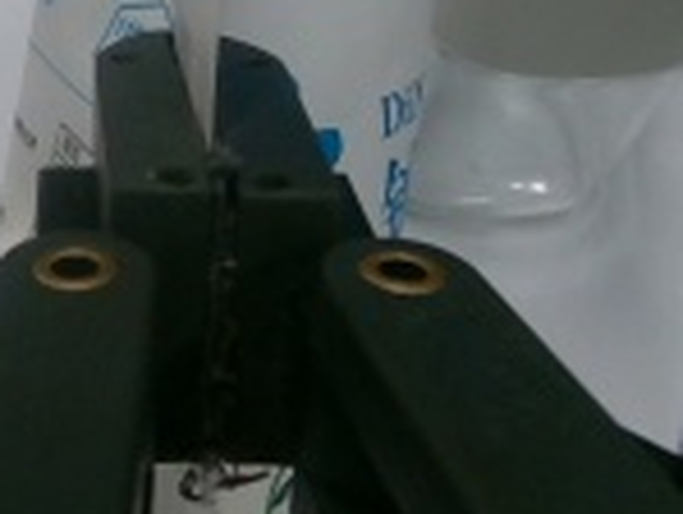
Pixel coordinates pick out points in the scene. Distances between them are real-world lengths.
> How far is the point at (396, 71) located from the point at (103, 424)? A rough figure will do.
~0.09 meters
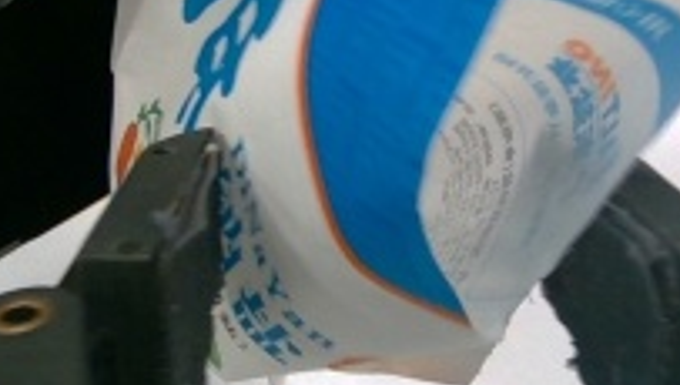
> How far is the point at (82, 279) located from the point at (189, 142)? A rough figure will do.
~0.04 meters
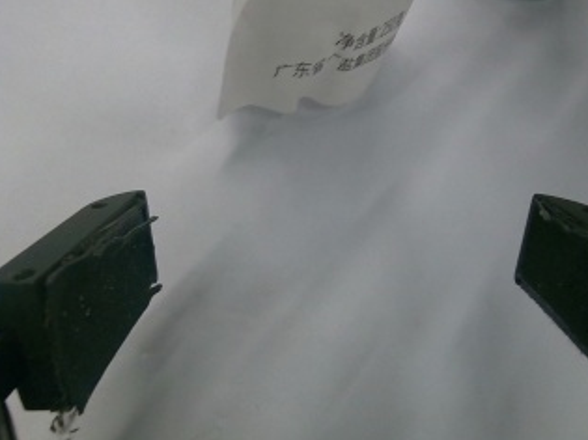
> How far is the point at (43, 204) located from the point at (275, 207)? A rough figure will do.
~0.07 meters
